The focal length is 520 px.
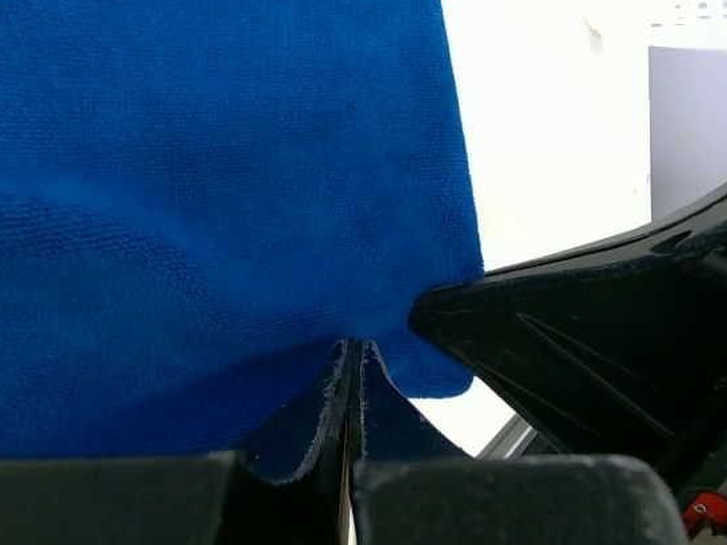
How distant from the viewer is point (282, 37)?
0.445 feet

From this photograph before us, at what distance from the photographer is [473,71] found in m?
0.253

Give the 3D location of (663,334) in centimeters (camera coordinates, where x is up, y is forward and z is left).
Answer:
(-1.4, 11.6, -7.0)

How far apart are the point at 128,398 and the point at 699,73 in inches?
21.83

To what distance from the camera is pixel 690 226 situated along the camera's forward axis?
0.366 feet

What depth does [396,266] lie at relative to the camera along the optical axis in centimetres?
16.0

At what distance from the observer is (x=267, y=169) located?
141mm

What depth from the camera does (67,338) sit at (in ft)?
0.396

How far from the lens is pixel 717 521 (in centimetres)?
10.7

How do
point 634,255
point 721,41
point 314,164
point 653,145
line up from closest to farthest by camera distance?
1. point 634,255
2. point 314,164
3. point 721,41
4. point 653,145

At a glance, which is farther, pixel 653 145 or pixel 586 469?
pixel 653 145

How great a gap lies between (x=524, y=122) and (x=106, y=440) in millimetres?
260

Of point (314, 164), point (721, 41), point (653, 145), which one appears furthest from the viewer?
point (653, 145)

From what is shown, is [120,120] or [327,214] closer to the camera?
[120,120]

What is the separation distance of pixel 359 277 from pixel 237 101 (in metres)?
0.060

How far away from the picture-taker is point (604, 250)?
0.432 feet

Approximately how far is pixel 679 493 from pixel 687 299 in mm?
42

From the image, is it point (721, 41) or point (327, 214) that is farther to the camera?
point (721, 41)

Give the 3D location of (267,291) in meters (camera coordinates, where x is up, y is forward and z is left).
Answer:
(-0.005, 0.145, 0.026)

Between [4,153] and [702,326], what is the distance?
0.155 meters

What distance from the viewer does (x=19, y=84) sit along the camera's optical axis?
0.111 metres

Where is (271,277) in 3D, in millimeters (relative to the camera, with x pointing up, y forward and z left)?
(-1, 145, 25)

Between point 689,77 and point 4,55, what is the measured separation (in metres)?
0.555
